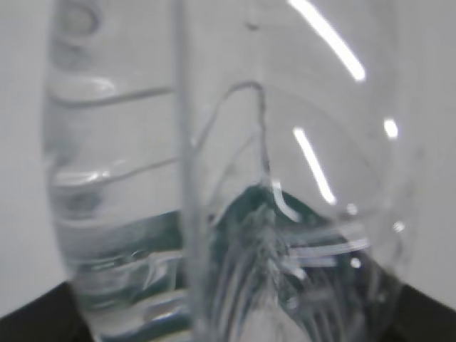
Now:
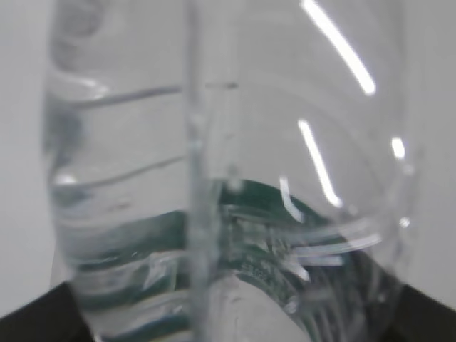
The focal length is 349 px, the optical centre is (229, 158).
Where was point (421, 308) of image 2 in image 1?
on the gripper
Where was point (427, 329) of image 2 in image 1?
on the gripper
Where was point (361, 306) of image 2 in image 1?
on the gripper
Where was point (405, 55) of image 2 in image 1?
out of view
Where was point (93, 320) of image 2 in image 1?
on the gripper
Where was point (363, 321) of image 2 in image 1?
on the gripper
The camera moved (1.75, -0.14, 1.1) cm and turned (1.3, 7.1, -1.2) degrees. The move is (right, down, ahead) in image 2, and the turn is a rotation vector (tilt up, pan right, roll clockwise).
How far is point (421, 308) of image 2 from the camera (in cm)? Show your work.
Match in image 1: it moves with the camera, so can't triangulate
Depth: about 6.9 cm
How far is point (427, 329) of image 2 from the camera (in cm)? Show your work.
Match in image 1: it moves with the camera, so can't triangulate
Depth: about 6.1 cm
